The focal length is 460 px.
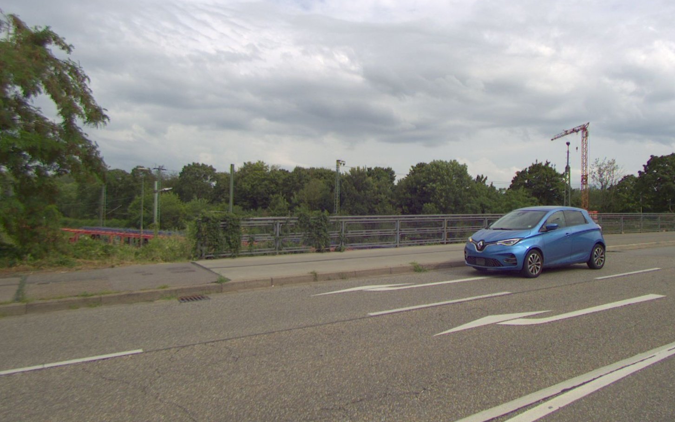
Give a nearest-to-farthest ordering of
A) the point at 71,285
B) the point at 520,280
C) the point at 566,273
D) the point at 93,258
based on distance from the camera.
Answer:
1. the point at 71,285
2. the point at 520,280
3. the point at 566,273
4. the point at 93,258

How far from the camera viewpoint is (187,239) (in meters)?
14.8

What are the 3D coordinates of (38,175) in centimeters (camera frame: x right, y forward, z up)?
(-671, 1070, 78)

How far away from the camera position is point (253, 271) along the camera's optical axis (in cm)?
1001

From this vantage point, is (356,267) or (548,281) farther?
(356,267)

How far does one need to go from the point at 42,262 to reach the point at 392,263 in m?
7.95

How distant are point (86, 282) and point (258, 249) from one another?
5.32 m

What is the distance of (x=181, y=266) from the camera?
10.7 meters

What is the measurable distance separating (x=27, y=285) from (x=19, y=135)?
346 cm

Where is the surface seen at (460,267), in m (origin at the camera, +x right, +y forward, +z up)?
(3.10, 11.50, -1.37)

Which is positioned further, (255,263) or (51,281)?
(255,263)

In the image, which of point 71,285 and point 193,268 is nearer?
point 71,285

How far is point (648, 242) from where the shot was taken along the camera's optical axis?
683 inches

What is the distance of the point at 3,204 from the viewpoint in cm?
1044

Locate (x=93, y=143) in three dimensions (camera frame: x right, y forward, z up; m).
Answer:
(-6.12, 11.84, 1.63)

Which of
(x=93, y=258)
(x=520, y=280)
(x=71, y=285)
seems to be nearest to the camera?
(x=71, y=285)

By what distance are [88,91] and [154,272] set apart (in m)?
4.50

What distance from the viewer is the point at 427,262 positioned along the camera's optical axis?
11.5 metres

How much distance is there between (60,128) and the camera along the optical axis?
9.87 metres

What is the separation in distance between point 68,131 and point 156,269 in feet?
10.9

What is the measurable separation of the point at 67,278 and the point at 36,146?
309 centimetres

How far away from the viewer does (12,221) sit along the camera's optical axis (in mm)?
11401

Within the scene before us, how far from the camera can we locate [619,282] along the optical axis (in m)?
8.88
